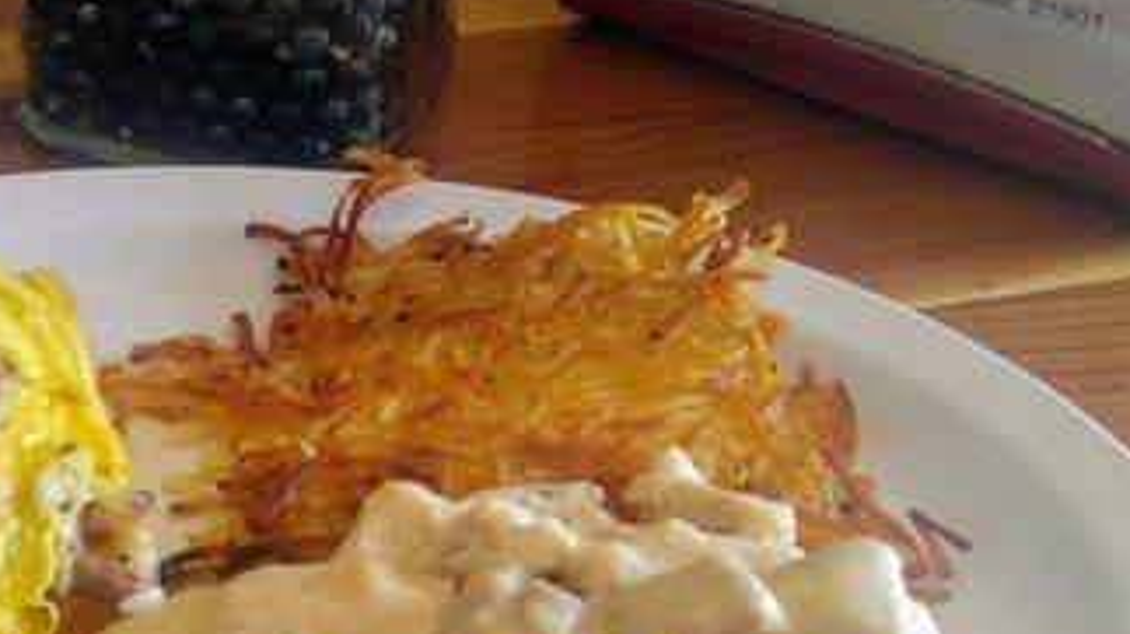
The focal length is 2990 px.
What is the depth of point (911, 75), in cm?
66.0
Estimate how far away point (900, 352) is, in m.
0.55
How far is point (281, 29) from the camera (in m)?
0.59
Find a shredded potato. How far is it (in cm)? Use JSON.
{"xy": [512, 376], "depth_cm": 54.6}
